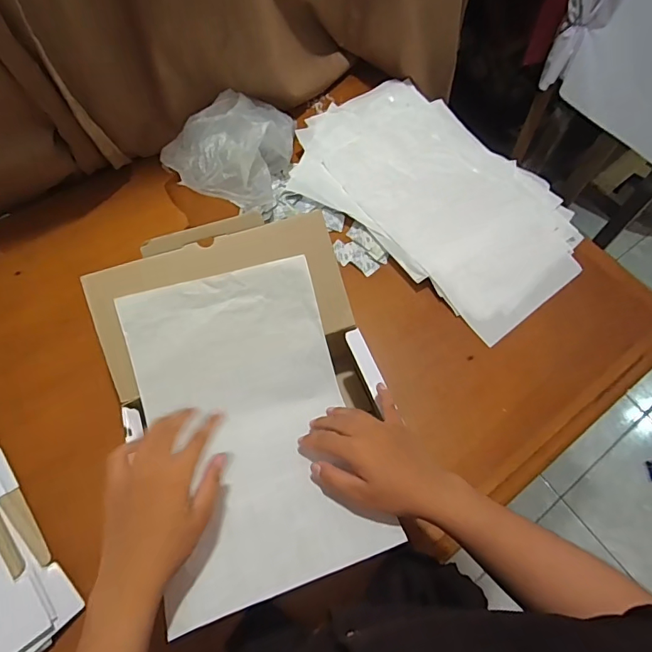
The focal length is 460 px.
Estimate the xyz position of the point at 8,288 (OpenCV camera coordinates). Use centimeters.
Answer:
(-47.0, -5.7, 66.8)

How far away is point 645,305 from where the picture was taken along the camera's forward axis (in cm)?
67.2

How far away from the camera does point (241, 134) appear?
2.127ft

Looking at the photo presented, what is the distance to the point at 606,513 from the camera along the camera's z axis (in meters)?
1.24

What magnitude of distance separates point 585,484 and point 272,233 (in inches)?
47.31

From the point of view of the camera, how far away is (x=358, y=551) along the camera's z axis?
0.42 metres

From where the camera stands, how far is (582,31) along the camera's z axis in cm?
80.7

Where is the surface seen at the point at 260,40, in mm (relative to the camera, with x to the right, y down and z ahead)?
(-97, -421, 644)

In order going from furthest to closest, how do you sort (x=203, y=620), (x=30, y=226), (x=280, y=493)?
(x=30, y=226) > (x=280, y=493) > (x=203, y=620)

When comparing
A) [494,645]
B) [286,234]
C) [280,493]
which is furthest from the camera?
[286,234]

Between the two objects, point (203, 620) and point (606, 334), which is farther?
point (606, 334)

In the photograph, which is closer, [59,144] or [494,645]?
[494,645]

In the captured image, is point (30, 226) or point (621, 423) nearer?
point (30, 226)

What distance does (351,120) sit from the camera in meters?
0.78

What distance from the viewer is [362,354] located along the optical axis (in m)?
0.54

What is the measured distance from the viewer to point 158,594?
0.35m

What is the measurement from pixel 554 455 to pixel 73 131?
2.601 feet

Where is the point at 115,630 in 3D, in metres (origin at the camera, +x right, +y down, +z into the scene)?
(-0.145, 0.208, 0.327)

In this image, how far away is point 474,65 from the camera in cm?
164.4

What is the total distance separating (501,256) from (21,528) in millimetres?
709

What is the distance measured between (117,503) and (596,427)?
4.441 ft

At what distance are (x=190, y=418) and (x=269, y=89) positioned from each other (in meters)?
0.58

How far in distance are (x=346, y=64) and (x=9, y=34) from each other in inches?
22.63
